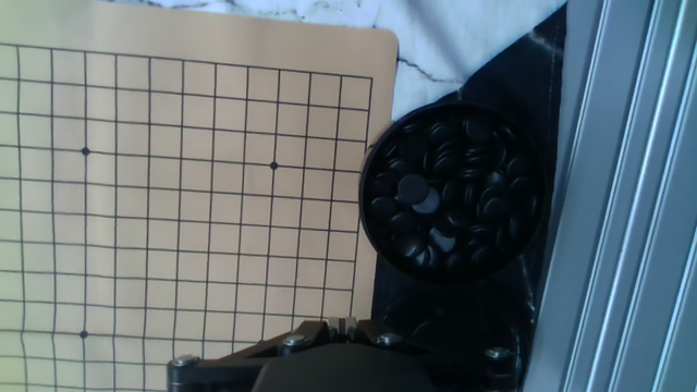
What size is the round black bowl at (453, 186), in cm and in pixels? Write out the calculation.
Real size ≈ 12.9 cm
Edge pixels: (359, 193), (547, 193)
Size in pixels = 547 − 359 = 188 px
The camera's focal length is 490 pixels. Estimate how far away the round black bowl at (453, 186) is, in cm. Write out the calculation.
Depth = focal length × real size / size in pixels = 490 × 12.9 / 188 = 33.6 cm
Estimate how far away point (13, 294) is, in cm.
37.0
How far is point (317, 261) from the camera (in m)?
0.38
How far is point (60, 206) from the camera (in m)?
0.36
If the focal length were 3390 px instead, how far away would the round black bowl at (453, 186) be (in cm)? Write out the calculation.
Depth = focal length × real size / size in pixels = 3390 × 12.9 / 188 = 232.6 cm
